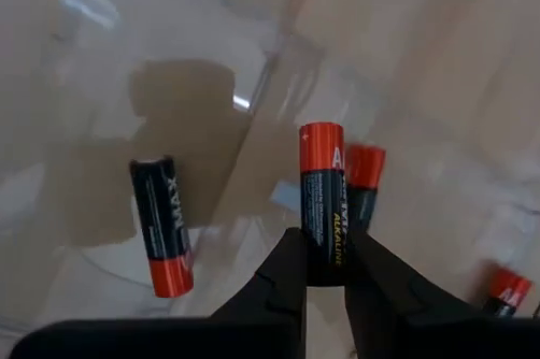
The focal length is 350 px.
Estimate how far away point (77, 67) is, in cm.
11.1
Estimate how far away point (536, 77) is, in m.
0.168
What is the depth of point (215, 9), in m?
0.119
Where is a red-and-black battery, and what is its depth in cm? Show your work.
Position in the image: (323, 180)
Edges: (322, 122), (326, 285)
Size in the image = sqrt((326 - 322)^2 + (285 - 122)^2) = 163 px
Physical size: about 4.5 cm
Depth = focal length * physical size / size in the image = 350 * 4.5 / 163 = 9.7 cm
